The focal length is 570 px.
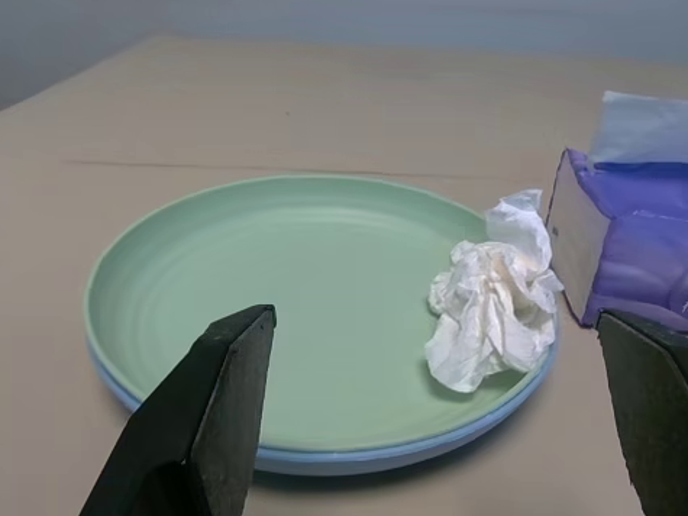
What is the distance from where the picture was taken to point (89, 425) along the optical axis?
20.8cm

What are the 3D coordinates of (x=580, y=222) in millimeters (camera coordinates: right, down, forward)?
(114, -17, 264)

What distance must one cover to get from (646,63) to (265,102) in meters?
0.669

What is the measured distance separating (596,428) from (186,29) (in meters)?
1.246

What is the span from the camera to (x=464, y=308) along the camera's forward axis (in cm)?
21.7

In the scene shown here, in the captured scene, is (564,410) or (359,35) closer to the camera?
(564,410)

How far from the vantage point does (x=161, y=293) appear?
0.854 ft

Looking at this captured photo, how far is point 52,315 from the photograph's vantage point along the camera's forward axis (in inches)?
10.66

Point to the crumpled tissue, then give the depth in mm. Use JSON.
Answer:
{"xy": [494, 299], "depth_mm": 209}

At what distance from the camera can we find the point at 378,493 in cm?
18.1

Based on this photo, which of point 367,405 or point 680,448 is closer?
point 680,448

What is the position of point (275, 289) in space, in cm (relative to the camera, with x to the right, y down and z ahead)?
(-3.2, 1.5, 27.4)

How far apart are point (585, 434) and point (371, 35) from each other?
1.169 meters

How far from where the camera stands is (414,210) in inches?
12.15

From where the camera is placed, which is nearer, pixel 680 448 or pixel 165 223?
pixel 680 448

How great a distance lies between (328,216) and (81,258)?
0.136 metres

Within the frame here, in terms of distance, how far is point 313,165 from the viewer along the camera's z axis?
0.451 metres

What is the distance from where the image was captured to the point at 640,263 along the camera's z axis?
235mm
